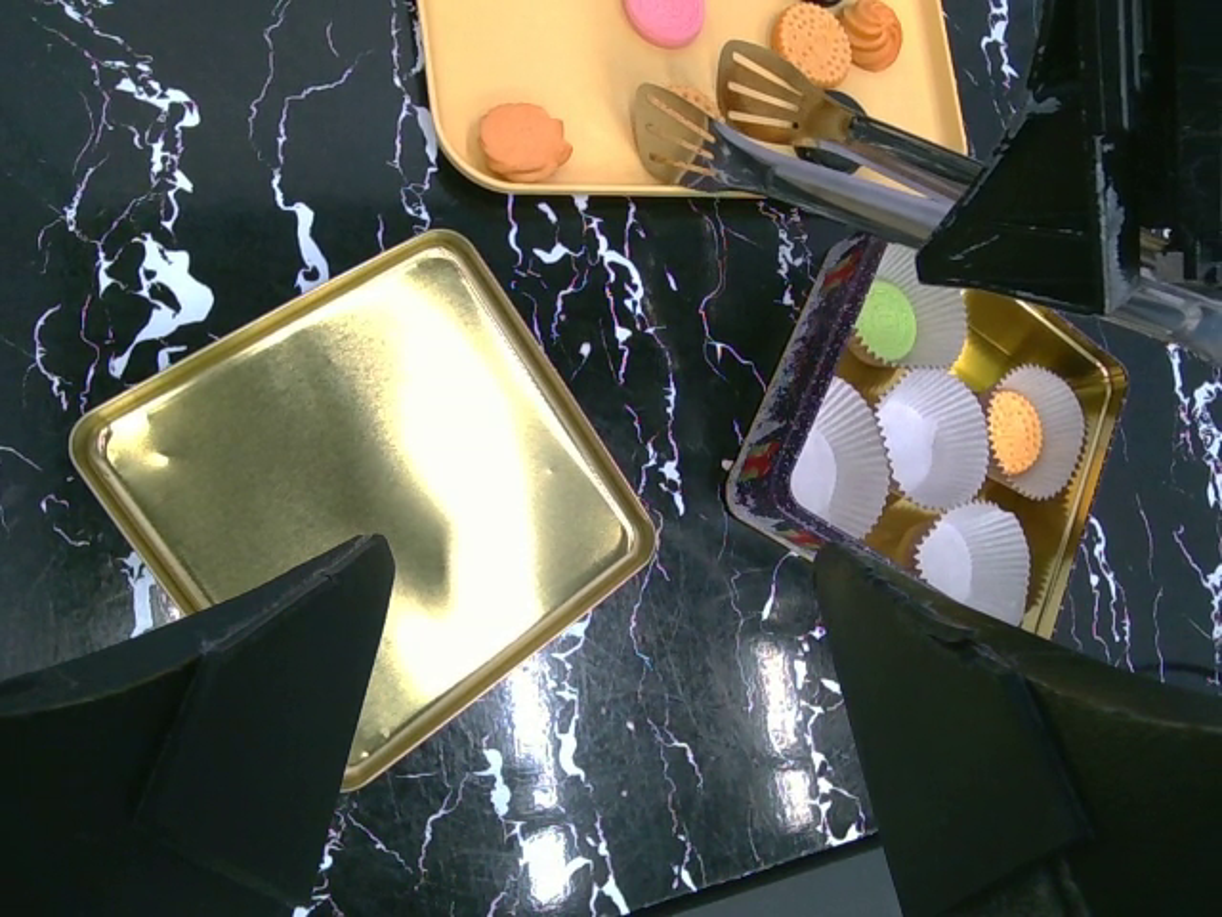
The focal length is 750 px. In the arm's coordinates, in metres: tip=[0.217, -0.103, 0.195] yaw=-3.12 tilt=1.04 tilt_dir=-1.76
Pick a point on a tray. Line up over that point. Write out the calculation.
Tray: at (392, 405)
Going straight down, the gripper lands at: (465, 567)
Offset right in the image ≈ -0.035 m
Offset up in the image ≈ 0.068 m
Image right, in the arm's axes = (cos(yaw), sin(yaw)) = (cos(-3.12), sin(-3.12)) = (-1.000, -0.022)
Image up, in the arm's axes = (-sin(yaw), cos(yaw)) = (0.022, -1.000)
Move = offset right × image right + offset up × image up = -0.035 × (-1.000, -0.022) + 0.068 × (0.022, -1.000) = (0.036, -0.067) m
New position = tip + move = (0.217, -0.103) + (0.036, -0.067) = (0.253, -0.170) m
Length of the move = √(0.036² + (-0.067)²) = 0.076 m
Lined up before moving (within 0.02 m)? 0.076 ≥ 0.02, so no
